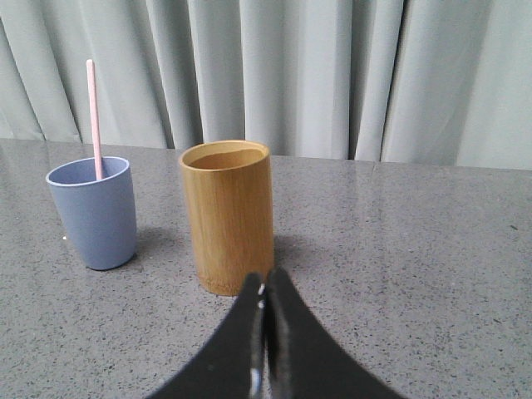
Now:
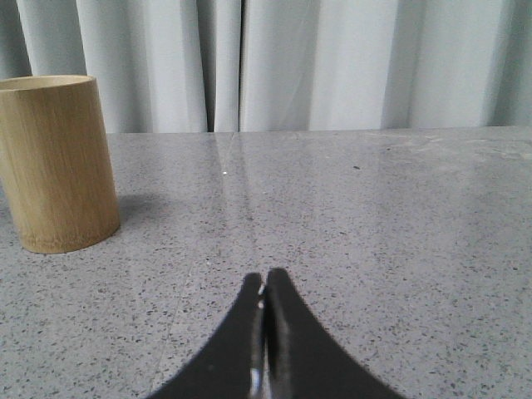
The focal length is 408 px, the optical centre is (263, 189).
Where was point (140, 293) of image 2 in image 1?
hidden
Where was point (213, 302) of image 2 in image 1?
hidden
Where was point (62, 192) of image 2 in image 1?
[236, 250]
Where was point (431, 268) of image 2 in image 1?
out of view
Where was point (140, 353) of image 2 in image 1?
out of view
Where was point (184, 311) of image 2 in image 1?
hidden
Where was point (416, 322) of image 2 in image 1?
out of view
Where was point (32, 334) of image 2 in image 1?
hidden
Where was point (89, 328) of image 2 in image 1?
hidden
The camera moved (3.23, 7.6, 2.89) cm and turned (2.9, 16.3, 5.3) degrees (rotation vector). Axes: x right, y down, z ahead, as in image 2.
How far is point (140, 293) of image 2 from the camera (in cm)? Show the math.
Same point in image 1: hidden, so can't triangulate
Depth ≈ 27.6 cm
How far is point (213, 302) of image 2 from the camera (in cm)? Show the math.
Same point in image 1: hidden, so can't triangulate
Depth ≈ 26.5 cm
